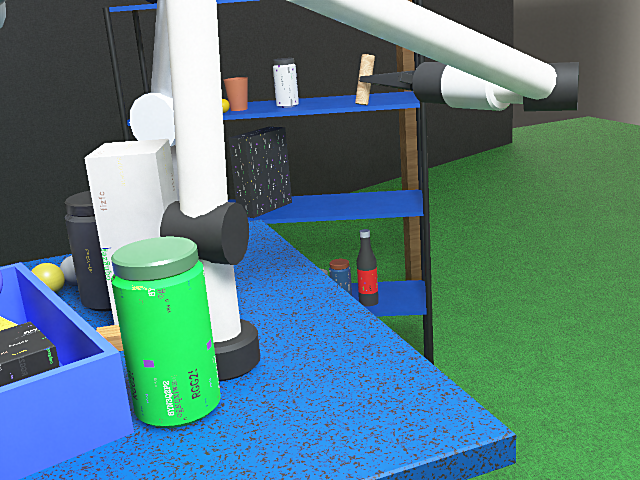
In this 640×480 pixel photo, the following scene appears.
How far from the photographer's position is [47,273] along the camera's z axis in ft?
2.965

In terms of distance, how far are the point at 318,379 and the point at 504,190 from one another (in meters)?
3.988

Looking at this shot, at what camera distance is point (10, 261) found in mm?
3375

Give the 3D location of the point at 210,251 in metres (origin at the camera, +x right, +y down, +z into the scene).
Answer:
(-0.096, 0.010, 0.648)

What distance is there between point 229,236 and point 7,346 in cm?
20.7

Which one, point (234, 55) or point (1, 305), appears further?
point (234, 55)

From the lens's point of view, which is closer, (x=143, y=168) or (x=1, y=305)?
(x=143, y=168)

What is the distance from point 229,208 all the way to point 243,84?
1.473 metres

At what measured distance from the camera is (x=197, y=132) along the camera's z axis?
2.086 ft

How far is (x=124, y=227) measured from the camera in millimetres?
758

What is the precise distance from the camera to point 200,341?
1.986 feet

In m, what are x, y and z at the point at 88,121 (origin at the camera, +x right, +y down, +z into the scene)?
(-1.096, -0.561, 3.487)

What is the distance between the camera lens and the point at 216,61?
637mm

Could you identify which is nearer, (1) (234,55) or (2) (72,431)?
(2) (72,431)

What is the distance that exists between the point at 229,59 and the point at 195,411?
3.512 m

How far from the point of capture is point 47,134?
3.372 meters

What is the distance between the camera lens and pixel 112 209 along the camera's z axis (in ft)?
2.467

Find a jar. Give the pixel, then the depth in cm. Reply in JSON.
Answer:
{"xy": [165, 331], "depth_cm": 58.4}
